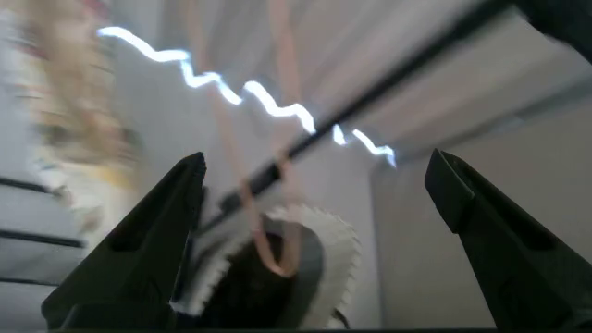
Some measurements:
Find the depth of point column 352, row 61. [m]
1.134 meters.
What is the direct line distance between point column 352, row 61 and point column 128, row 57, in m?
0.851 meters.
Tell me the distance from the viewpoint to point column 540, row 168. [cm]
100.8 centimeters.
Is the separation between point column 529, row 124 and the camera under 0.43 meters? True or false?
False.
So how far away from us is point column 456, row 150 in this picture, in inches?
50.3 inches.
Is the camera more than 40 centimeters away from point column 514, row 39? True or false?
True.
